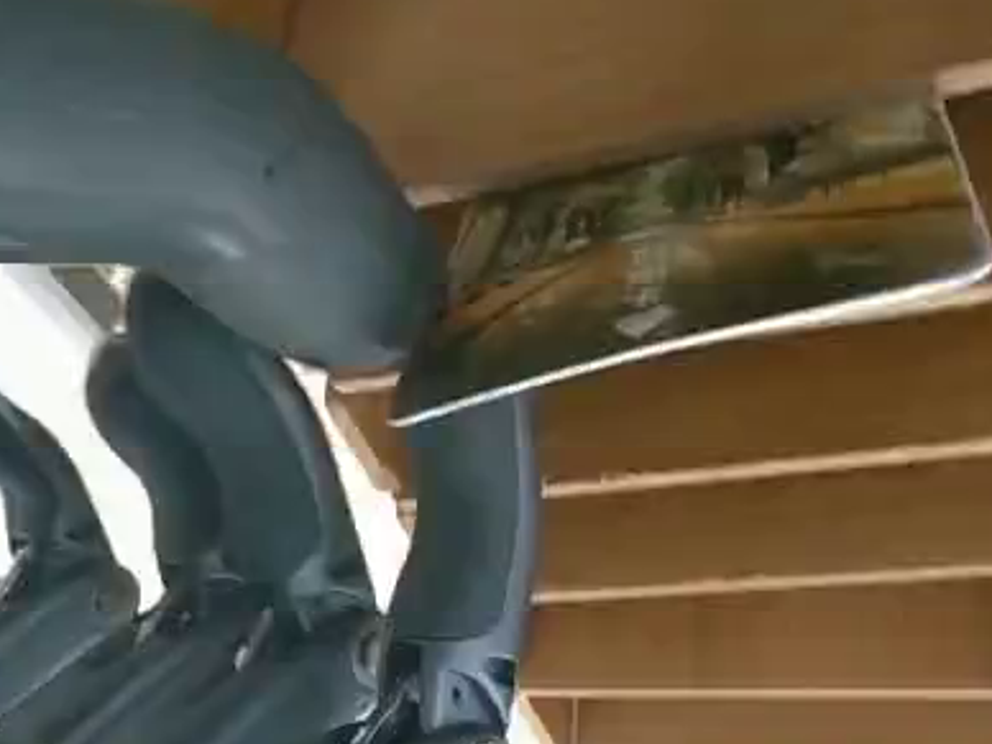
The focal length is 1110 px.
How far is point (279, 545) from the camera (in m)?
0.14
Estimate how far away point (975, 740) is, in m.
0.19
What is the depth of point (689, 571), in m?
0.17
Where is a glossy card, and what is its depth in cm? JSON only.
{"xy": [699, 251], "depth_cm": 10.7}
